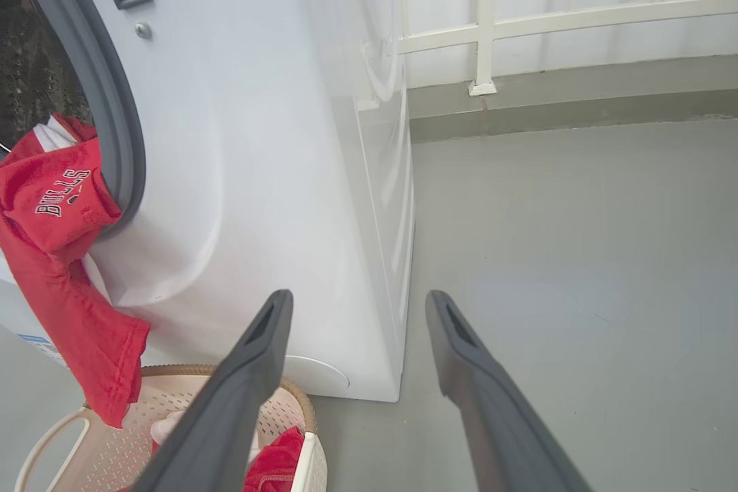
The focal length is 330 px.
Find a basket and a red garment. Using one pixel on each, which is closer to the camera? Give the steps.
Basket: pixel (110, 455), depth ≈ 36.8 cm
Red garment: pixel (52, 209), depth ≈ 28.4 cm
Compare the depths: 28.4 < 36.8
Closer: red garment
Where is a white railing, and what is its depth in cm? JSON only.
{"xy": [480, 33], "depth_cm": 80.5}
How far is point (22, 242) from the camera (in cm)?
28.6
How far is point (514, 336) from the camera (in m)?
0.460
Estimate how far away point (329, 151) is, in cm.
18.7
